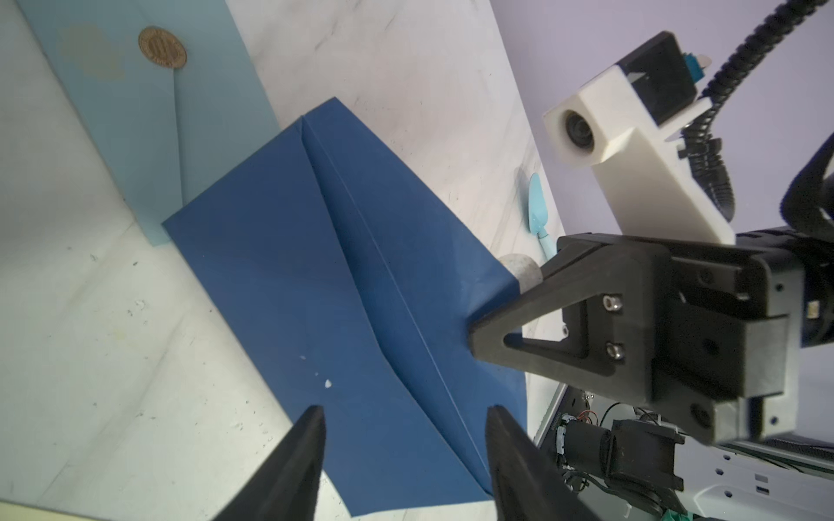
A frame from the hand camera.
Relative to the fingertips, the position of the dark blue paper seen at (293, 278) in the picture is higher.
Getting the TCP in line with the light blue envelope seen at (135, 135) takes 0.171 m left and 0.069 m up.
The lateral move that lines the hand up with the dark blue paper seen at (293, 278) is 0.060 m left.
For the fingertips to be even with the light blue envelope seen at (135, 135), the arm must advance 0.133 m.
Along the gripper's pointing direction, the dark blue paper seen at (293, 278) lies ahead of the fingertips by 0.069 m.
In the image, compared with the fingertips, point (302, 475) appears lower.
